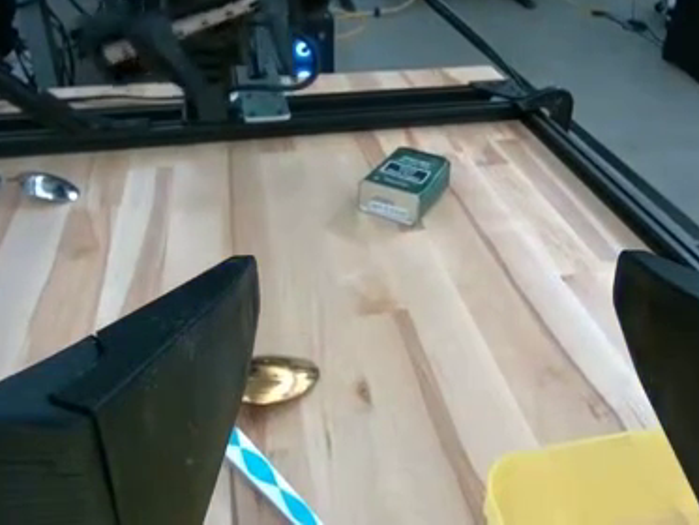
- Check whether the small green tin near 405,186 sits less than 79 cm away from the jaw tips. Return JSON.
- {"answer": true}
